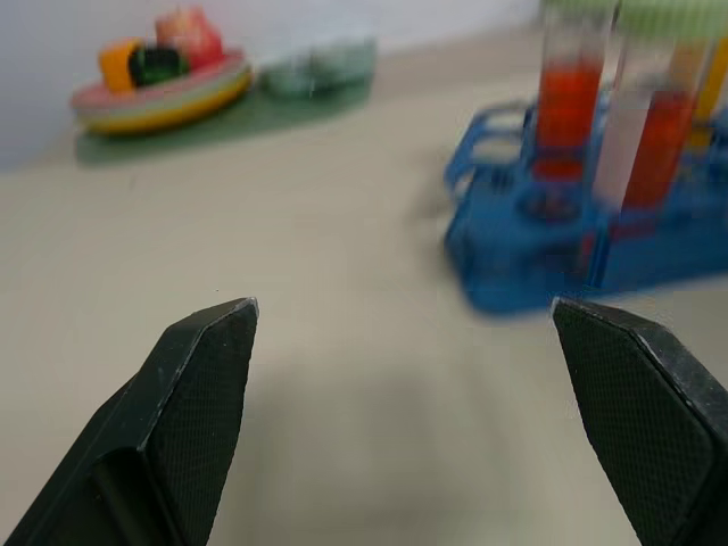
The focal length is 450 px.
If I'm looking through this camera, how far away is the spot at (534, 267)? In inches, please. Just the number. 8.6
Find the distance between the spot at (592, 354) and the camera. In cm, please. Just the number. 8.6
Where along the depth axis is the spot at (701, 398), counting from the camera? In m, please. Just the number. 0.061
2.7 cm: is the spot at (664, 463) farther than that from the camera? yep
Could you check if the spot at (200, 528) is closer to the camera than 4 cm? nope
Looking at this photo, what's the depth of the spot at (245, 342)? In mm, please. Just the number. 94
